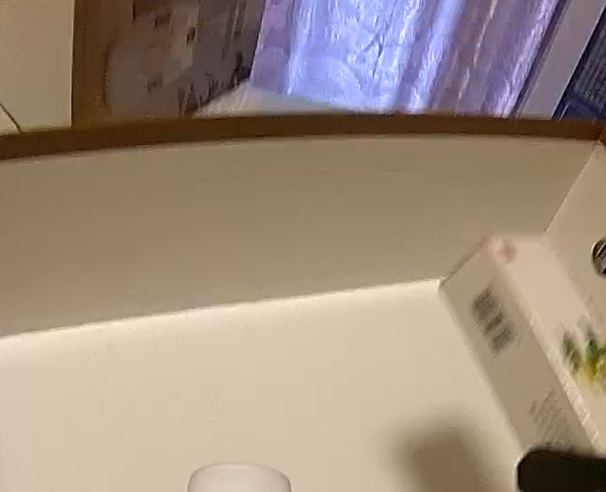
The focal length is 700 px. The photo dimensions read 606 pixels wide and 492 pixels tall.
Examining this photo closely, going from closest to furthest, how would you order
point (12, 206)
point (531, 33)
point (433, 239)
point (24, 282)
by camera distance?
point (12, 206) → point (24, 282) → point (433, 239) → point (531, 33)

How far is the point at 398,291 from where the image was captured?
1.279 ft

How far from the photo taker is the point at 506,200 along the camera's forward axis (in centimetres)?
36.6

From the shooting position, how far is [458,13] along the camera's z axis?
4.284 feet

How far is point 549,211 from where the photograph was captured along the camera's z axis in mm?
386

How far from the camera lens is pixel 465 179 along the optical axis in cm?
34.2

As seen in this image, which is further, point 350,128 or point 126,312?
point 126,312

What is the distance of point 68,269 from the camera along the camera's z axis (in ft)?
0.968

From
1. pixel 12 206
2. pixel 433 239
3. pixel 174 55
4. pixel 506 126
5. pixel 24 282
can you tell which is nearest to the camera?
pixel 12 206

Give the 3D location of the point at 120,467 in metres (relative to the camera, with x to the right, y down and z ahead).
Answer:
(-0.078, 0.094, 0.281)

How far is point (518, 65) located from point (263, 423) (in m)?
1.233

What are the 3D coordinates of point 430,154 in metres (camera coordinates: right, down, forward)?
(0.059, -0.043, 0.321)

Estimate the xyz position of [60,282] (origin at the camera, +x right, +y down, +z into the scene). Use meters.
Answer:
(-0.108, 0.014, 0.300)

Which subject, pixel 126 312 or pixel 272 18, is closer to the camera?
pixel 126 312

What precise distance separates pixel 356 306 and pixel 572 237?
133mm

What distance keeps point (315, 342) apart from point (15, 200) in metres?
0.166

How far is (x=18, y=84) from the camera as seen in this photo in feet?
1.216

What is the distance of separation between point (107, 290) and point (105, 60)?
0.130m

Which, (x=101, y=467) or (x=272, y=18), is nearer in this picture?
(x=101, y=467)

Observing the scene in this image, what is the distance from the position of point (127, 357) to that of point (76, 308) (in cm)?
3.4

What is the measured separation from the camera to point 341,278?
37.0cm

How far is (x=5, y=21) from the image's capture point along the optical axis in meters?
0.345

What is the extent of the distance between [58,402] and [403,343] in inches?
7.05
